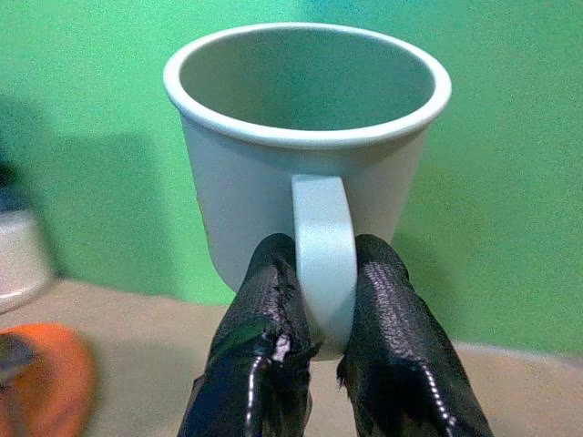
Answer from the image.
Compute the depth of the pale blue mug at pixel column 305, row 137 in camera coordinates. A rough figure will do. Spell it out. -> Eight centimetres
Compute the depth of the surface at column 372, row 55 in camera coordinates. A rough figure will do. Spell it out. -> Fourteen centimetres
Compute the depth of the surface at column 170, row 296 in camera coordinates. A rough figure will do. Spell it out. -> Forty-three centimetres
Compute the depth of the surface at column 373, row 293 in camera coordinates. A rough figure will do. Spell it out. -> Seven centimetres
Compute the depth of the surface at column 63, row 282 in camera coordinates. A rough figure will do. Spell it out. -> Forty-seven centimetres
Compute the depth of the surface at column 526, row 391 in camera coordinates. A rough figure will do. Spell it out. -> Twenty-seven centimetres
